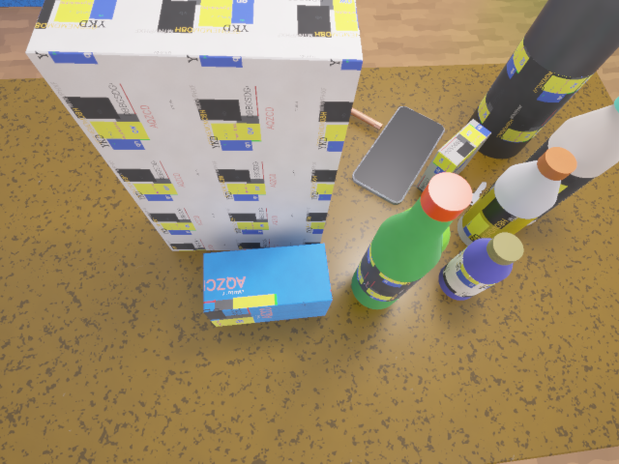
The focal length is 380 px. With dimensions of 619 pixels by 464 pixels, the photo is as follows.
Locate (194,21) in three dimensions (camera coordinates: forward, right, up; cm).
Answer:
(21.9, -6.6, 12.1)

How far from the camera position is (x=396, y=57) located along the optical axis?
62.56 inches

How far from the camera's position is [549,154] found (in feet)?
1.183

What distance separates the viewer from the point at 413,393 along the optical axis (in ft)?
1.383

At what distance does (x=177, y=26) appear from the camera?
21.7 centimetres

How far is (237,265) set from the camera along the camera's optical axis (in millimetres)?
389

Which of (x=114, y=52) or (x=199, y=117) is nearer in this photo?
(x=114, y=52)

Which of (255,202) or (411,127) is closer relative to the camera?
(255,202)

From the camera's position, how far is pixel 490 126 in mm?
520

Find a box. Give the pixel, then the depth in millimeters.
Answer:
(456, 153), 453 millimeters

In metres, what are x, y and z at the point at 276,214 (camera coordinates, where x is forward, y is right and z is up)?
(0.388, -0.034, 0.018)

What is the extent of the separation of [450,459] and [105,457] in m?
0.350

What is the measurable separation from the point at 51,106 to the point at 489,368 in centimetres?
67.7

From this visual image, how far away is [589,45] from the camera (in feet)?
1.256

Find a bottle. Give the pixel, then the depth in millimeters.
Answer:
(480,266), 390 millimeters

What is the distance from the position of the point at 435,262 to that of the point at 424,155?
0.258 m

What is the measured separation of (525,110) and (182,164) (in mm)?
417

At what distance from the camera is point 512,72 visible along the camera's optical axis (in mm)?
460

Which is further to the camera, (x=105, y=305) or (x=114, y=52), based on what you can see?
(x=105, y=305)
